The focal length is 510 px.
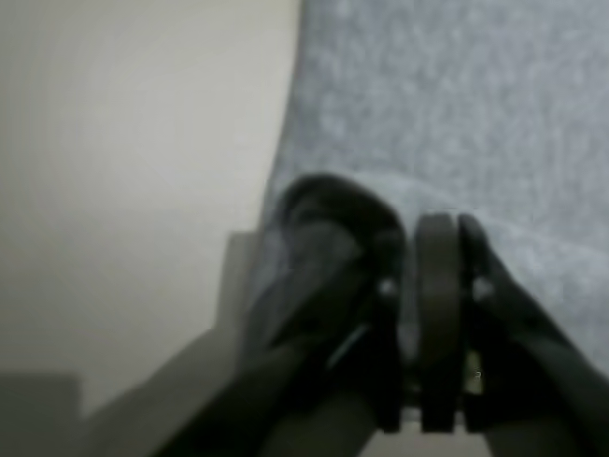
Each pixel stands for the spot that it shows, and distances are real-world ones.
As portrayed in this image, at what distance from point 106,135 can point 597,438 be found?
0.160 meters

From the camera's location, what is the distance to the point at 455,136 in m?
0.177

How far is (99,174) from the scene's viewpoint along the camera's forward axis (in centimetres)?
17.1

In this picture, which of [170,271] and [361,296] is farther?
[170,271]

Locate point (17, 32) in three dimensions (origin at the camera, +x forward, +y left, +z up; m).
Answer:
(0.176, 0.083, 0.058)

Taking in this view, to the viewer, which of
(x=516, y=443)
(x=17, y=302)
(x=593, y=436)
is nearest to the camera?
(x=593, y=436)

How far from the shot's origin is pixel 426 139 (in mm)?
176

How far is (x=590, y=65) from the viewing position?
183 mm

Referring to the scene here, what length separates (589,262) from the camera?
173mm

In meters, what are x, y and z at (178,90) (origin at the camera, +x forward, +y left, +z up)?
(0.175, 0.037, 0.043)

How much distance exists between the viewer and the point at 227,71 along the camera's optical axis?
0.175 m

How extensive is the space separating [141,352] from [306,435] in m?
0.103

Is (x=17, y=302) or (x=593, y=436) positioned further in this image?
(x=17, y=302)

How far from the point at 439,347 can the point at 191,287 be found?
0.308 ft

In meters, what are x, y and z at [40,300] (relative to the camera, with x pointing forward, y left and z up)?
(0.166, 0.073, -0.021)

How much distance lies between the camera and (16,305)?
0.166m

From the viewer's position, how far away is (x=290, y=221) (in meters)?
0.157

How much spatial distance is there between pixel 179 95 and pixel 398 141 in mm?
71

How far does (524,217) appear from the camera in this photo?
6.87 inches

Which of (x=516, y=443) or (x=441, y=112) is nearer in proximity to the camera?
(x=516, y=443)

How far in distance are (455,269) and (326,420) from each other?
0.038 m

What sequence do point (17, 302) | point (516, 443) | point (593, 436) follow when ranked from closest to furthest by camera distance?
point (593, 436) < point (516, 443) < point (17, 302)

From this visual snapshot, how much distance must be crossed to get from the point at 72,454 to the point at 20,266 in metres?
0.056
